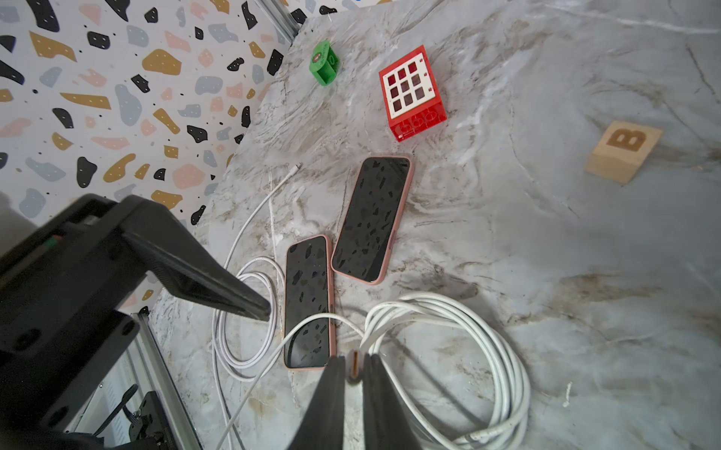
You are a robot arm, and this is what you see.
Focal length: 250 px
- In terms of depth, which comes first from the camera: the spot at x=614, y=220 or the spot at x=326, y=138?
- The spot at x=614, y=220.
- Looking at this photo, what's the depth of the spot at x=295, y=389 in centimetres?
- 29.8 cm.
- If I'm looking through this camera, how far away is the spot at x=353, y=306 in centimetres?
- 29.4 cm.
